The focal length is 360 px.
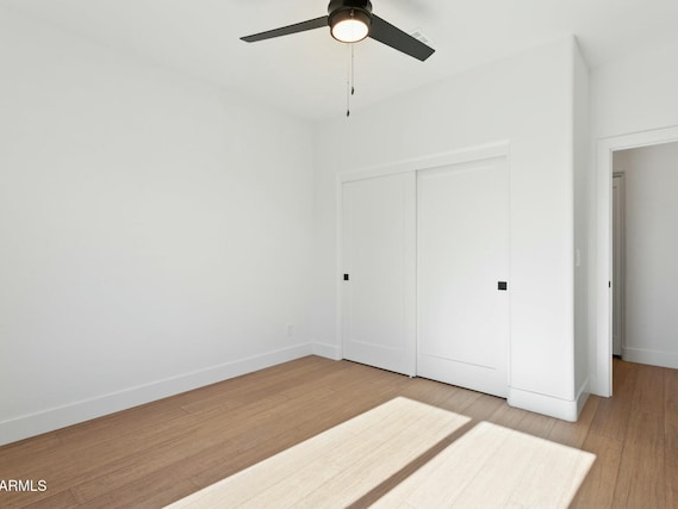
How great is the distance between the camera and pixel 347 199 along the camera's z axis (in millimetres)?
4218

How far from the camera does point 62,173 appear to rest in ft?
8.65

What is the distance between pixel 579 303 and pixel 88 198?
388 centimetres

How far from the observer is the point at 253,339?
12.7 feet

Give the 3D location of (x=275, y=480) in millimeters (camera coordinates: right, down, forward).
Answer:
(-343, 1231, 1980)

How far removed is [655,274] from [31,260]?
5.69m

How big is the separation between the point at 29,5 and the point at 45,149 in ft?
2.99

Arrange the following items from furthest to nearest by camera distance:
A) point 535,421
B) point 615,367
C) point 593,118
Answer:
point 615,367, point 593,118, point 535,421

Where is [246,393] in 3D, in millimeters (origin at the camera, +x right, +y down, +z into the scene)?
(-825, 1239, 3239)

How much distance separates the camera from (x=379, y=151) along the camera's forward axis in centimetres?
386

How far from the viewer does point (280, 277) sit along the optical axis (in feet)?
13.6

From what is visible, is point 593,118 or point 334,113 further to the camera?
point 334,113

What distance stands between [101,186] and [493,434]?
338 centimetres

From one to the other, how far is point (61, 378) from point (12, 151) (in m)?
1.59

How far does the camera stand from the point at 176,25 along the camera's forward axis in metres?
2.60

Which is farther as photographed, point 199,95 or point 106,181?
point 199,95

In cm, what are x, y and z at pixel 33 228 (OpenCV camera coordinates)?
(-209, -18, 252)

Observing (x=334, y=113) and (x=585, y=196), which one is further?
(x=334, y=113)

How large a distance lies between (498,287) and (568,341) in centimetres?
66

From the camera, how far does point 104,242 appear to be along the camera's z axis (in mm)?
2830

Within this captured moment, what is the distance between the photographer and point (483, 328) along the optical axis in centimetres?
319

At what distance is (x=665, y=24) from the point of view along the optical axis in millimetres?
2549

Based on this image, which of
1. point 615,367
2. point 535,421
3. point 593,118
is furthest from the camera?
point 615,367
